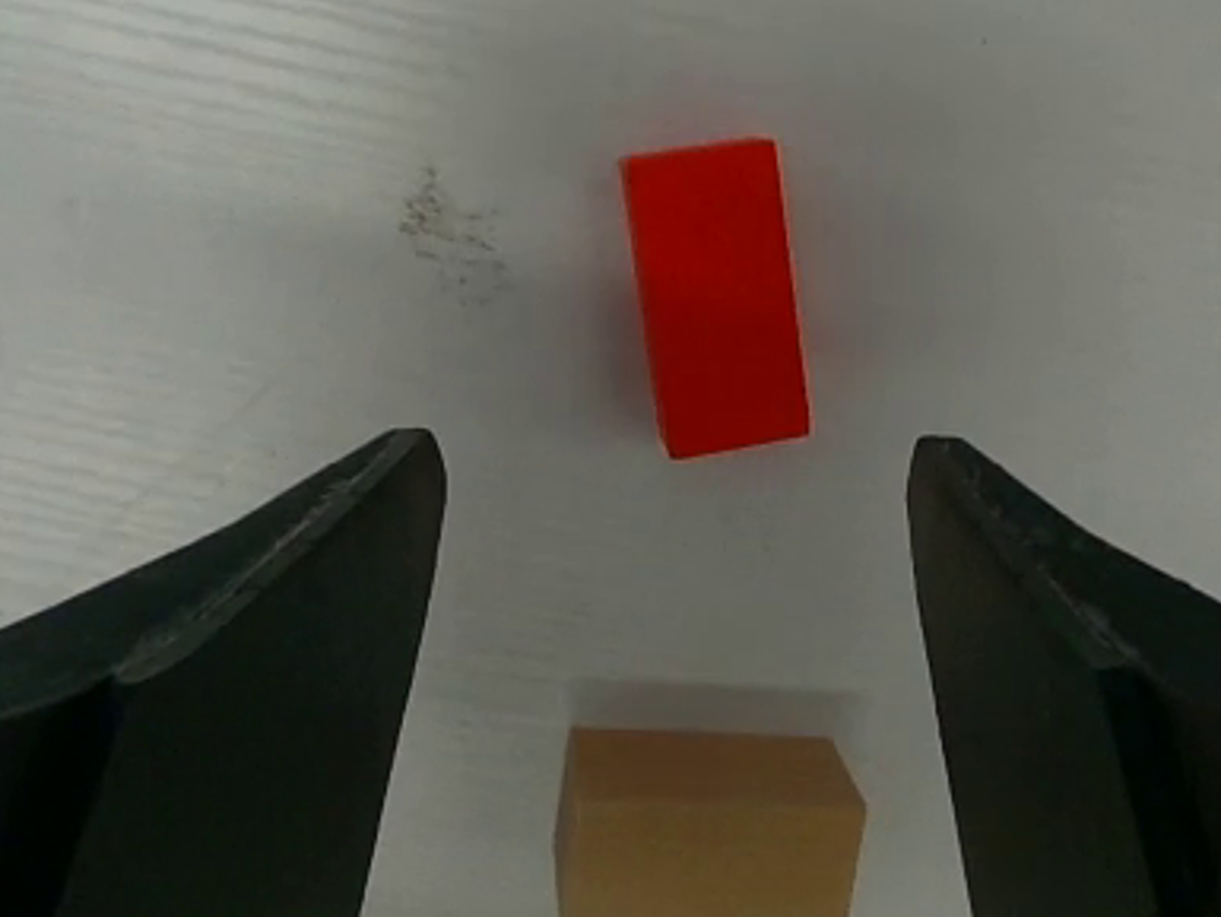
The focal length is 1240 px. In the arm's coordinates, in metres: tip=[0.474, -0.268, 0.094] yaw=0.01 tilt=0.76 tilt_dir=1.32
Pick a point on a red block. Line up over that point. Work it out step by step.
Red block: pixel (715, 274)
Spot straight below the gripper: (601, 360)
Gap right in the picture ~ 0.016 m
Gap up in the picture ~ 0.017 m
Picture right, in the arm's axes = (cos(yaw), sin(yaw)) = (cos(0.01), sin(0.01)) = (1.000, 0.010)
Picture up, in the arm's axes = (-sin(yaw), cos(yaw)) = (-0.010, 1.000)
Move = gap right * picture right + gap up * picture up = 0.016 * (1.000, 0.010) + 0.017 * (-0.010, 1.000) = (0.016, 0.017) m
Goal = tip + move = (0.474, -0.268) + (0.016, 0.017) = (0.490, -0.251) m
Distance to move = sqrt(0.016**2 + 0.017**2) = 0.023 m
Already lined up (within 0.02 m)? 0.023 >= 0.02, so no
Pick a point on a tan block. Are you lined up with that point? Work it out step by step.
Tan block: pixel (686, 829)
Spot straight below the gripper: (601, 360)
Gap right in the picture ~ 0.009 m
Gap up in the picture ~ -0.074 m
Picture right, in the arm's axes = (cos(yaw), sin(yaw)) = (cos(0.01), sin(0.01)) = (1.000, 0.010)
Picture up, in the arm's axes = (-sin(yaw), cos(yaw)) = (-0.010, 1.000)
Move = gap right * picture right + gap up * picture up = 0.009 * (1.000, 0.010) + (-0.074) * (-0.010, 1.000) = (0.010, -0.074) m
Goal = tip + move = (0.474, -0.268) + (0.010, -0.074) = (0.484, -0.342) m
Distance to move = sqrt(0.010**2 + (-0.074)**2) = 0.075 m
Lined up (within 0.02 m)? 0.075 >= 0.02, so no
